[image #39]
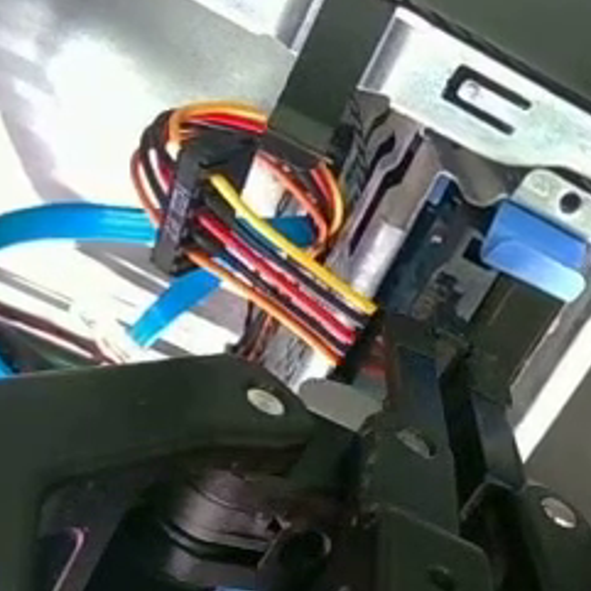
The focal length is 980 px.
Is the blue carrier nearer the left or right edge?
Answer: right
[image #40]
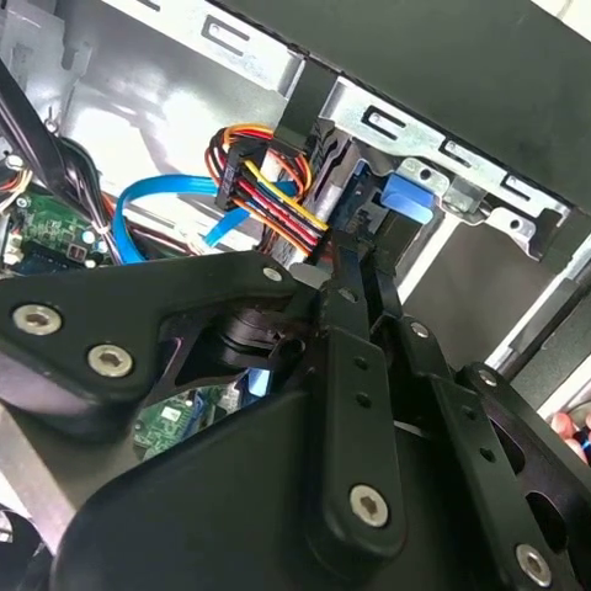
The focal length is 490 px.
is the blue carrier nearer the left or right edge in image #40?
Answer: right
